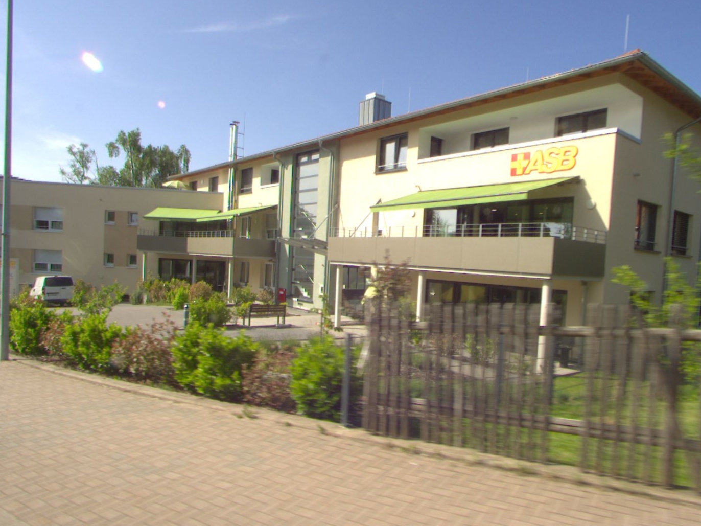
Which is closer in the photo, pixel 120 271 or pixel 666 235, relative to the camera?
pixel 666 235

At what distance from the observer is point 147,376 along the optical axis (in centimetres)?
832

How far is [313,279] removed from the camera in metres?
26.5

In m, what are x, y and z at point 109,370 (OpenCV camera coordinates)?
(-4.03, 1.74, 8.49)

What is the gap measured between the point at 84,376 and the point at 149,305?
75.0 feet

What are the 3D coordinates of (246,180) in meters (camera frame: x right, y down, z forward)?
(-6.98, -5.33, 34.46)

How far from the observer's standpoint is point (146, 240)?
110 ft

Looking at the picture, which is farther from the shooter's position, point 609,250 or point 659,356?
point 609,250

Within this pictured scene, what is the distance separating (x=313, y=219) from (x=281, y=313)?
8270mm

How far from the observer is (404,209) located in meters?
17.8

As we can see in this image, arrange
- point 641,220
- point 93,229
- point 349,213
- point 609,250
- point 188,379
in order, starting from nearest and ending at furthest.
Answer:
point 188,379, point 609,250, point 641,220, point 349,213, point 93,229

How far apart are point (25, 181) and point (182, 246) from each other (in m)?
12.8

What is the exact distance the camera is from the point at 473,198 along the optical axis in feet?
50.5

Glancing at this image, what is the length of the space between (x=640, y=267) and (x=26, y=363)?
17252mm

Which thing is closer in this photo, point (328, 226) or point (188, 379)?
point (188, 379)

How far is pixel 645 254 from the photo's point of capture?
16.6 metres

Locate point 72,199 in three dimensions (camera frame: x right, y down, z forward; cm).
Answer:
(-1964, -432, 3652)

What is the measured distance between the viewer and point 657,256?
1723 centimetres

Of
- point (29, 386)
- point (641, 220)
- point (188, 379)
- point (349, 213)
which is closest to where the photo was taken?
point (188, 379)

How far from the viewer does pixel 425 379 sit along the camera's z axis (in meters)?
12.0

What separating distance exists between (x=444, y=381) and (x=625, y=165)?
916cm

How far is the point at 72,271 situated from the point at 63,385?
3300 centimetres

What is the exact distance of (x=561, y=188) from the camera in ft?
52.9
